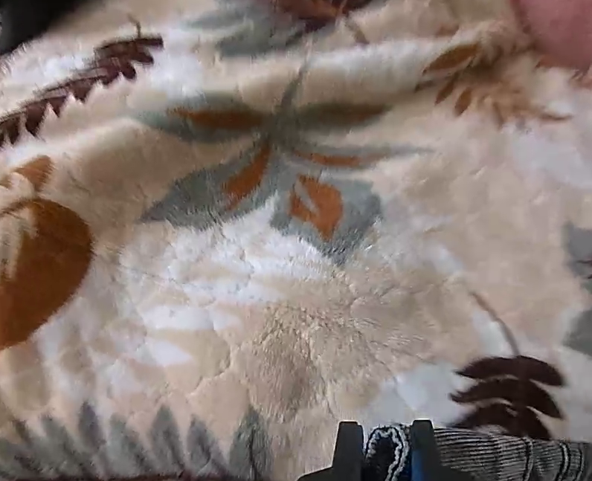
Next: the point at (297, 473) or the point at (204, 43), which is closer to the camera? The point at (297, 473)
please estimate depth for the point at (99, 157) 0.224 metres
Estimate depth: the point at (484, 97). 0.311 metres
How far off is the point at (190, 352) from whoever took this picture? 0.199 metres
